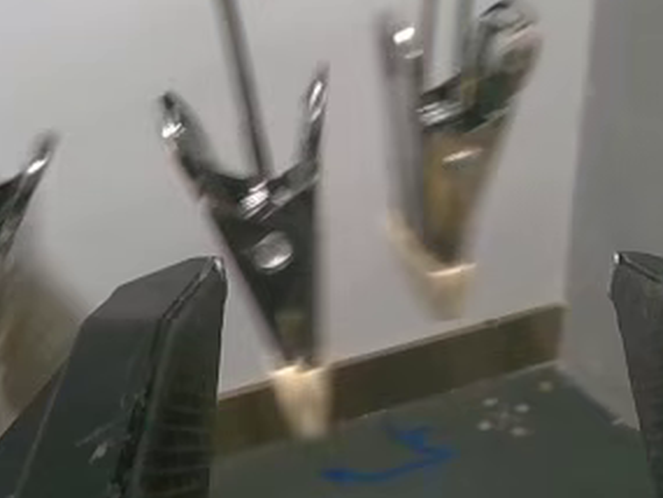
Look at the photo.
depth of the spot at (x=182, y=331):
8.2 cm
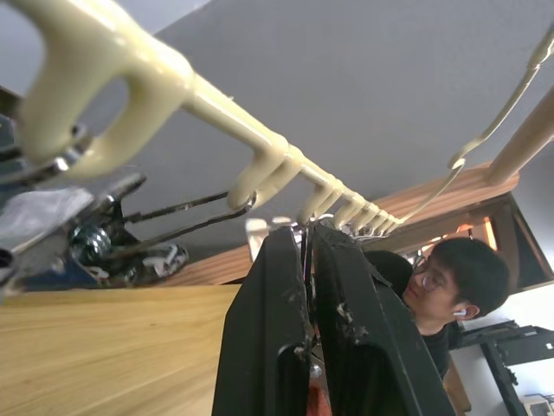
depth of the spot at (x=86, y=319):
30.3 cm
